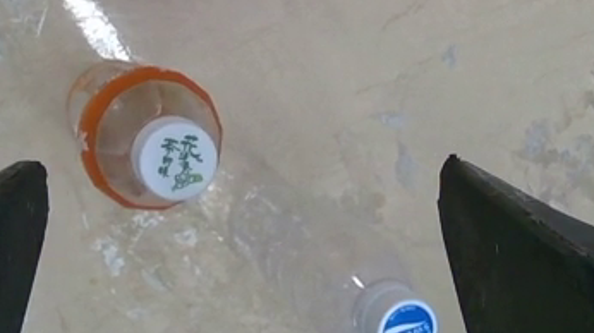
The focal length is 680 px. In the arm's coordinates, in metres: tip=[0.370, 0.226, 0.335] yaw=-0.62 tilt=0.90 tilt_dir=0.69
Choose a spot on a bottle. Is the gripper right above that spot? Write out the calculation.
Bottle: at (148, 129)
Where the gripper would land: (155, 133)
Gap right in the picture ≈ -0.001 m
Gap up in the picture ≈ 0.000 m
Picture right, in the arm's axes = (cos(yaw), sin(yaw)) = (cos(-0.62), sin(-0.62)) = (0.814, -0.581)
Picture up, in the arm's axes = (-sin(yaw), cos(yaw)) = (0.581, 0.814)
Move = gap right * picture right + gap up * picture up = -0.001 * (0.814, -0.581) + 0.000 * (0.581, 0.814) = (-0.001, 0.001) m
Target = tip + move = (0.370, 0.226) + (-0.001, 0.001) = (0.369, 0.227) m
Length of the move = sqrt((-0.001)^2 + 0.001^2) = 0.001 m
Lined up (within 0.02 m)? 0.001 < 0.02, so yes
